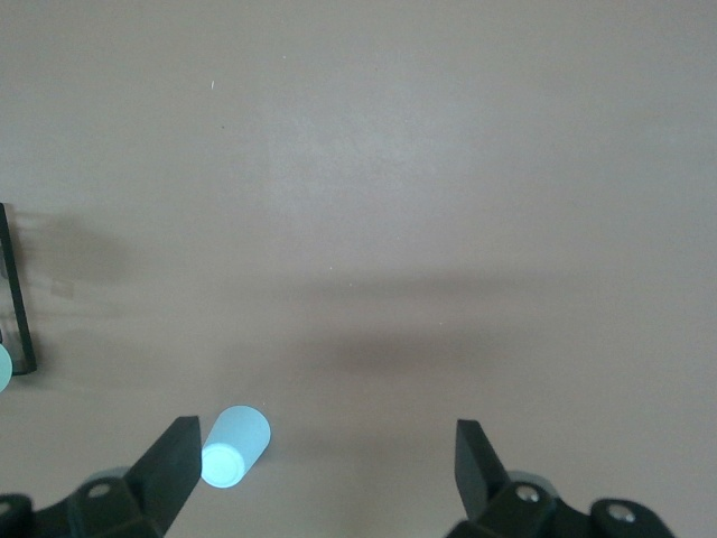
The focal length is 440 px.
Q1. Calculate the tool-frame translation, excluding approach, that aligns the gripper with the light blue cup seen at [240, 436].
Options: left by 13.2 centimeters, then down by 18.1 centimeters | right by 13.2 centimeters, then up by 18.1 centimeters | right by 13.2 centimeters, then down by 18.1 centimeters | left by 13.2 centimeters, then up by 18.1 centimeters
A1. left by 13.2 centimeters, then down by 18.1 centimeters

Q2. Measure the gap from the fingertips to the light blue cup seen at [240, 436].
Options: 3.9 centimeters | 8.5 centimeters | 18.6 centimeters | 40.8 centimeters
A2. 40.8 centimeters

